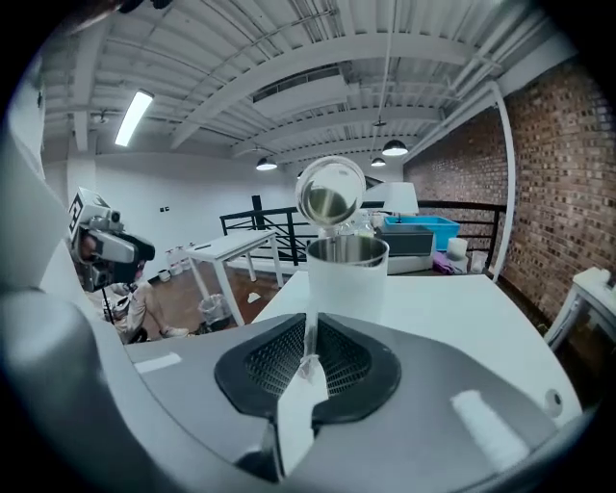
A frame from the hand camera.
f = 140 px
In this image, which is closer: point (260,111) or point (348,137)? Answer: Point (260,111).
What is the depth value of point (361,134) in inches? Answer: Around 153.6 inches.
What's the camera depth reading for point (326,238) in inches? Answer: Around 10.9 inches.
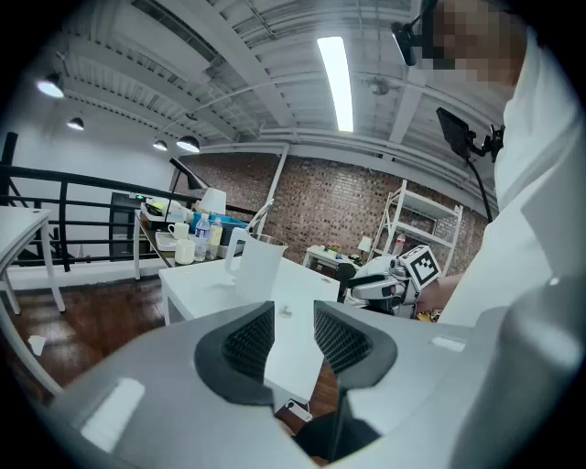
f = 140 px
In this image, which is closer: point (180,278) or point (289,263)? Answer: Point (180,278).
What is the depth value of point (267,255) in inches? Answer: Around 17.3 inches.
What's the camera depth reading for point (287,140) in inches? Answer: Around 109.1 inches.
